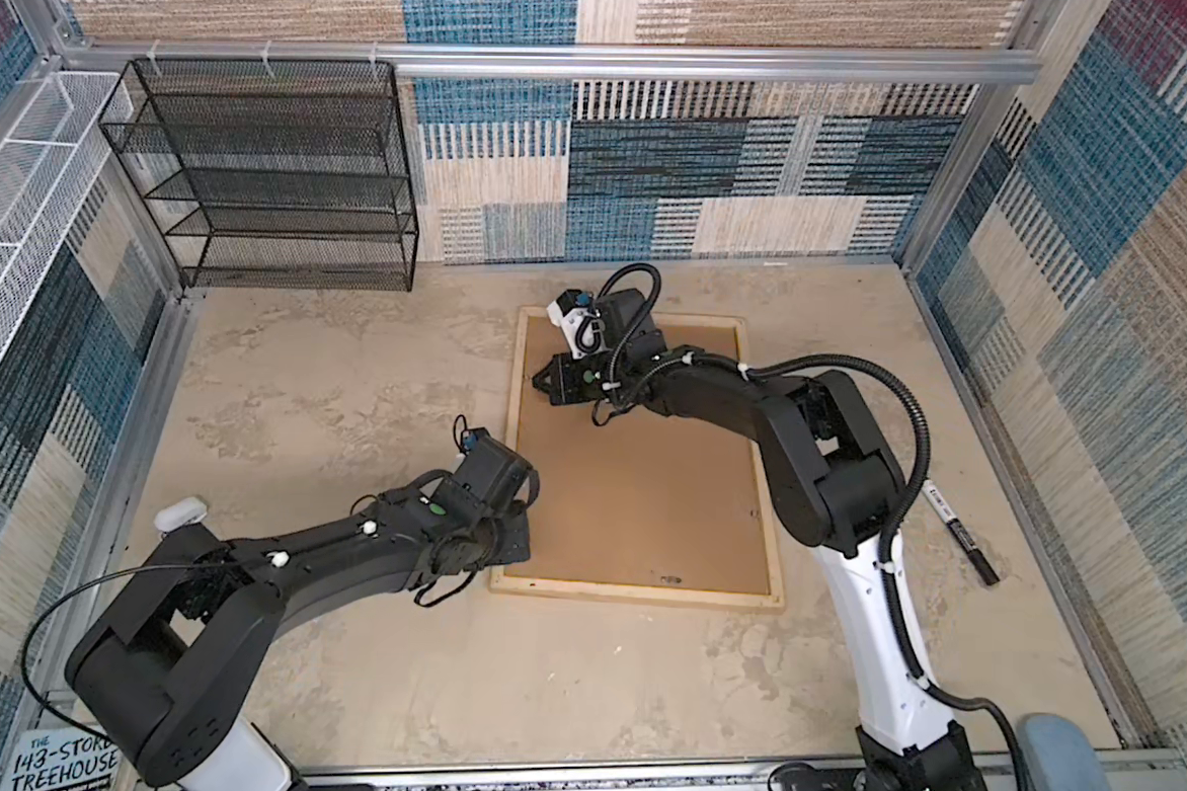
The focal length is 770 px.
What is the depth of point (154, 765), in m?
0.43
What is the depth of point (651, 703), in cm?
82.6
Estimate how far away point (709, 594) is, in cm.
87.2
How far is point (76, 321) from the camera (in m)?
1.00
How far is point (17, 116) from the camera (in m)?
0.85
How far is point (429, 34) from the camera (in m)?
0.97
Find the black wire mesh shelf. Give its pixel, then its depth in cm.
(253, 173), 112.4 cm
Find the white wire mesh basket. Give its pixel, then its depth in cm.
(46, 169), 87.3 cm
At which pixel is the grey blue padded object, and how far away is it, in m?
(1063, 768), 0.756 m
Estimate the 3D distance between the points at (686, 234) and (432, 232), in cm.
40.8
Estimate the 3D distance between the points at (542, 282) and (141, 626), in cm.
82.6
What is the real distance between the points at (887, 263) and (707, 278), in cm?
30.7
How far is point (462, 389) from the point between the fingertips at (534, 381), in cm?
10.5
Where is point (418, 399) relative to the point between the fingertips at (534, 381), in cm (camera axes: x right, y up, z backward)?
-16.2, -2.6, -0.9
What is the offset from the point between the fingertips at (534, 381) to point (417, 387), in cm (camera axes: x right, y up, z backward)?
-16.5, -1.0, -2.3
